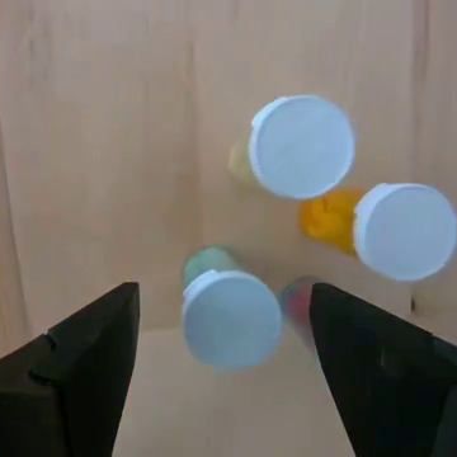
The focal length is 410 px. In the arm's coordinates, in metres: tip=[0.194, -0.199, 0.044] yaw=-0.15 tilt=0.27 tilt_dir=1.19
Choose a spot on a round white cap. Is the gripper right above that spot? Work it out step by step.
Round white cap: pixel (231, 311)
Where the gripper would land: (230, 298)
Gap right in the picture ≈ 0.000 m
Gap up in the picture ≈ -0.003 m
Picture right, in the arm's axes = (cos(yaw), sin(yaw)) = (cos(-0.15), sin(-0.15)) = (0.989, -0.149)
Picture up, in the arm's axes = (-sin(yaw), cos(yaw)) = (0.149, 0.989)
Move = gap right × picture right + gap up × picture up = 0.000 × (0.989, -0.149) + (-0.003) × (0.149, 0.989) = (0.000, -0.003) m
New position = tip + move = (0.194, -0.199) + (0.000, -0.003) = (0.194, -0.202) m
Length of the move = √(0.000² + (-0.003)²) = 0.003 m
Lined up (within 0.02 m)? 0.003 < 0.02, so yes
